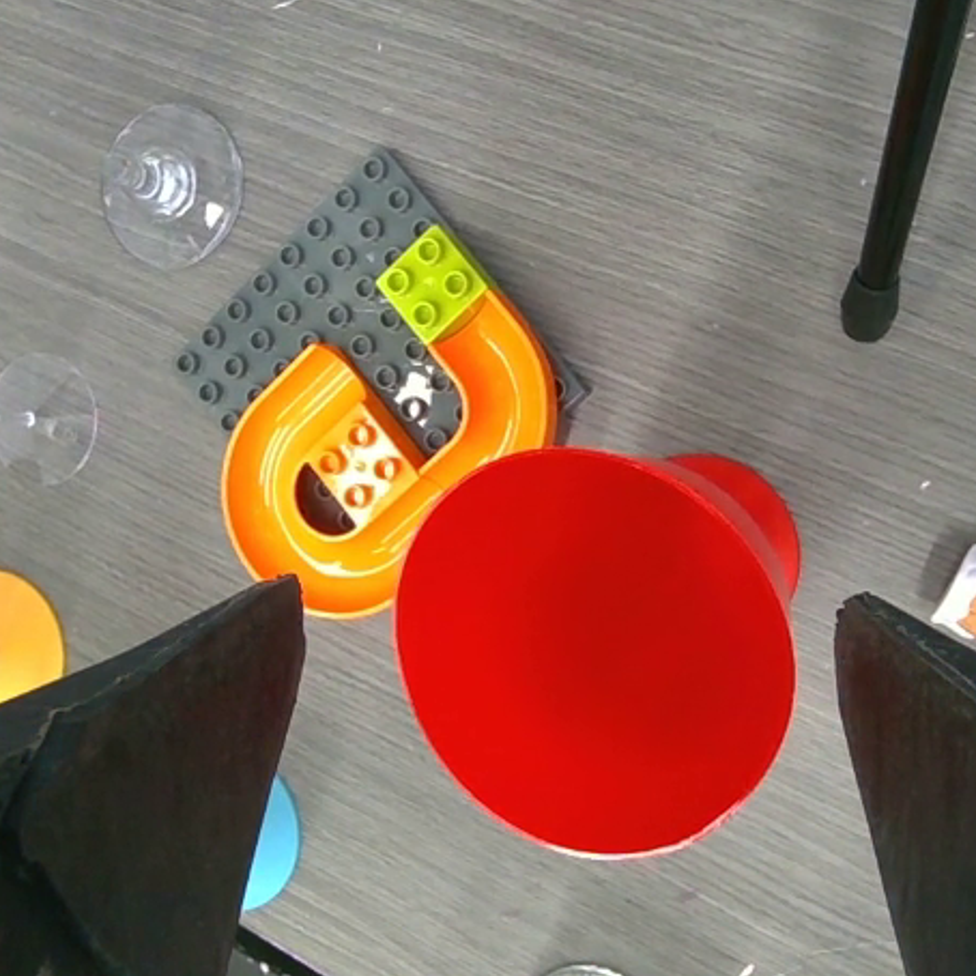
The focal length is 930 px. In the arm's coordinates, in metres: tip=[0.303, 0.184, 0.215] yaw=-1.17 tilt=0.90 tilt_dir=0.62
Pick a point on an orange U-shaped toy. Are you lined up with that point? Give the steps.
Orange U-shaped toy: pixel (317, 422)
Going straight down, the gripper lands at: (623, 576)
Offset right in the picture ≈ -0.145 m
Offset up in the picture ≈ 0.042 m
Picture right, in the arm's axes = (cos(yaw), sin(yaw)) = (cos(-1.17), sin(-1.17)) = (0.390, -0.921)
Picture up, in the arm's axes = (-sin(yaw), cos(yaw)) = (0.921, 0.390)
Move = offset right × picture right + offset up × picture up = -0.145 × (0.390, -0.921) + 0.042 × (0.921, 0.390) = (-0.018, 0.150) m
New position = tip + move = (0.303, 0.184) + (-0.018, 0.150) = (0.285, 0.334) m
Distance to move = √((-0.018)² + 0.150²) = 0.151 m
Lined up (within 0.02 m)? 0.151 ≥ 0.02, so no
